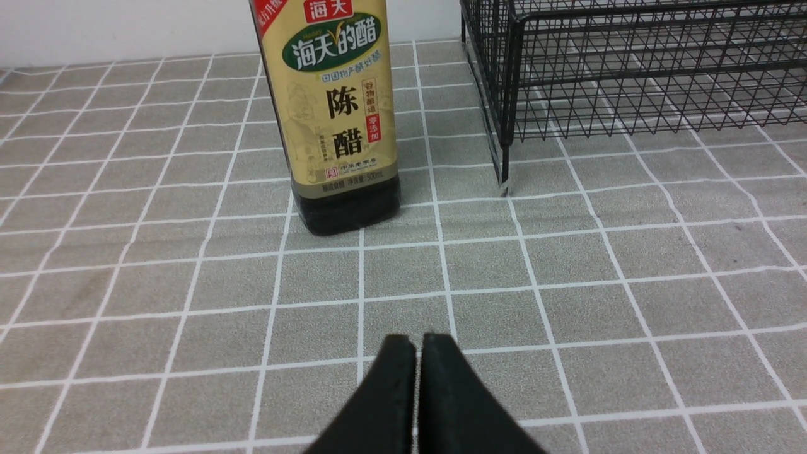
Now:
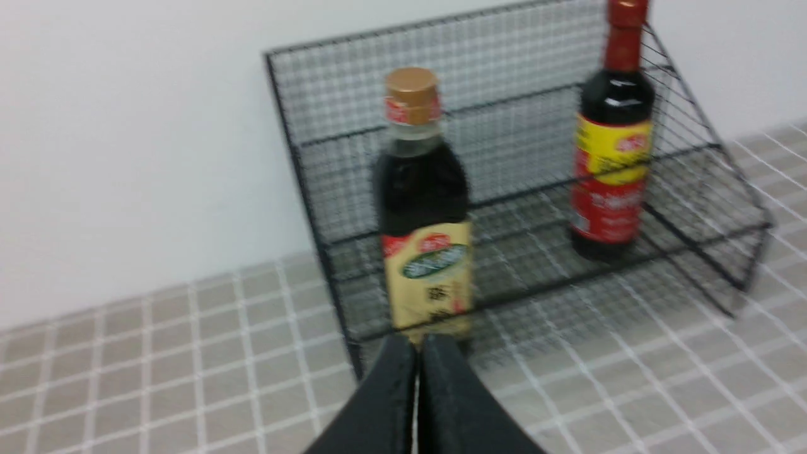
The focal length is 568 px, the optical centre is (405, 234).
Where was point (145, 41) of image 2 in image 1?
out of view
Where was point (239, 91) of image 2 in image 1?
out of view
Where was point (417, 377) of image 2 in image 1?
on the gripper
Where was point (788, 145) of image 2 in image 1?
out of view
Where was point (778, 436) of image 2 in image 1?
out of view
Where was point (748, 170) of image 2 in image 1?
out of view
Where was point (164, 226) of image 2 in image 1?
out of view
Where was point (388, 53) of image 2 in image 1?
out of view
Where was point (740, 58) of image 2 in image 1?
out of view
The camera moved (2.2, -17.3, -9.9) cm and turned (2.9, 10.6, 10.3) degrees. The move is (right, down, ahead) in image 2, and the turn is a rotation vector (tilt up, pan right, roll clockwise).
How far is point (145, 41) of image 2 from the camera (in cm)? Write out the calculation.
Same point in image 1: out of view, so can't triangulate
Estimated depth ≈ 46.0 cm
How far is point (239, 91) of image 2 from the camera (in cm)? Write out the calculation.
Same point in image 1: out of view, so can't triangulate
Estimated depth ≈ 51.3 cm
